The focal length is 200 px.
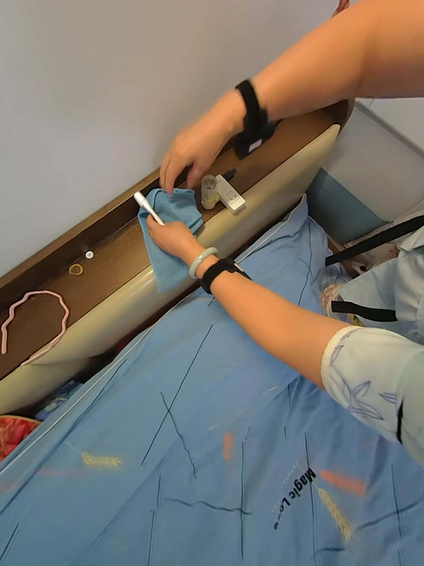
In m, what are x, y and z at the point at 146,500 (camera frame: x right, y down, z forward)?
(-0.180, 0.600, 0.553)

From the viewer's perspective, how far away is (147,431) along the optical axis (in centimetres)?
51.0

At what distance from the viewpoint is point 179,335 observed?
0.556m

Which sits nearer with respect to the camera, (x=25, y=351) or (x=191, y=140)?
(x=191, y=140)

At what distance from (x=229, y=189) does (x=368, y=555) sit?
3.611 ft

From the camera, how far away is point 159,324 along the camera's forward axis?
0.573 m

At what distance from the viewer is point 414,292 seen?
244 millimetres

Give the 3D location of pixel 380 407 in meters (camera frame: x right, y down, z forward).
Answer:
(0.146, 0.108, 0.173)

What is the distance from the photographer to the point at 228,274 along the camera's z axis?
0.334 meters

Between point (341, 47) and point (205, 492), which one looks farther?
point (205, 492)

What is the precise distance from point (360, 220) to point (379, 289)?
324mm

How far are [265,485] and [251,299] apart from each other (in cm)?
60.8

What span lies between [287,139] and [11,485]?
38.99 inches

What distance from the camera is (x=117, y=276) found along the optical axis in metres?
0.442

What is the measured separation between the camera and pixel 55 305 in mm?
423

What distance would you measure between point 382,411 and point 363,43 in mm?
401

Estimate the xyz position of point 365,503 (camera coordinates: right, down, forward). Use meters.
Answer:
(0.447, 0.639, 0.581)

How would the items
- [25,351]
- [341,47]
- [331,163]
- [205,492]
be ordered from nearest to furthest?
[341,47]
[25,351]
[205,492]
[331,163]

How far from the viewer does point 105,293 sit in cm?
43.2

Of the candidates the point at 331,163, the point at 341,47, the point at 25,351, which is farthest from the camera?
the point at 331,163

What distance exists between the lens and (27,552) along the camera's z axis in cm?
43.4

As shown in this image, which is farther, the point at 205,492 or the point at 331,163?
the point at 331,163

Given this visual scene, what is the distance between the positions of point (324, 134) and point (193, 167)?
1.369 feet
